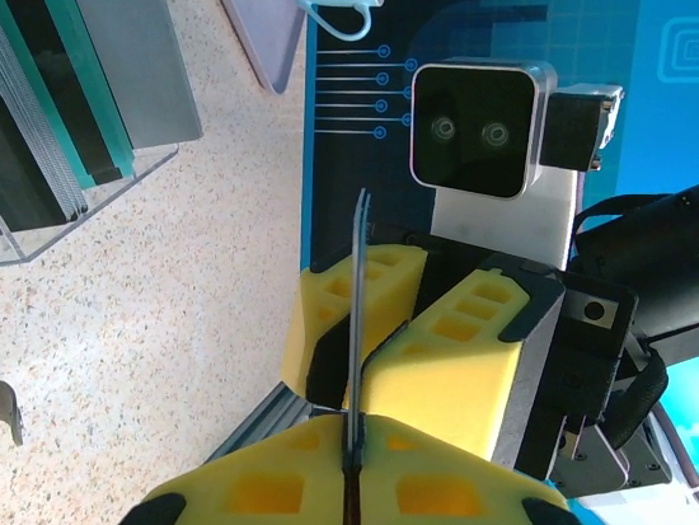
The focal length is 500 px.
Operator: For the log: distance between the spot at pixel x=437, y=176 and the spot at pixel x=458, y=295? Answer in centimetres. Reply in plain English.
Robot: distance from the spot at pixel x=437, y=176 to the spot at pixel x=458, y=295 is roughly 6.0 centimetres
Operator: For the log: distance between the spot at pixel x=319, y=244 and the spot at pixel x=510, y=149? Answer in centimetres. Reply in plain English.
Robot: distance from the spot at pixel x=319, y=244 to the spot at pixel x=510, y=149 is roughly 60.0 centimetres
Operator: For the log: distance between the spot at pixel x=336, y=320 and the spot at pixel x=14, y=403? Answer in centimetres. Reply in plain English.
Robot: distance from the spot at pixel x=336, y=320 to the spot at pixel x=14, y=403 is roughly 20.1 centimetres
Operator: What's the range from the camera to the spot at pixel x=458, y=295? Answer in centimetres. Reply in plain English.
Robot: The distance between the lens and the spot at pixel x=458, y=295 is 13.1 centimetres.
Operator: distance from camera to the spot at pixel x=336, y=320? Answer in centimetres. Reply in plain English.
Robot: The spot at pixel x=336, y=320 lies at roughly 12.1 centimetres from the camera.
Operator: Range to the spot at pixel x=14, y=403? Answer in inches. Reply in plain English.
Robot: In this image, the depth of the spot at pixel x=14, y=403 is roughly 9.2 inches.
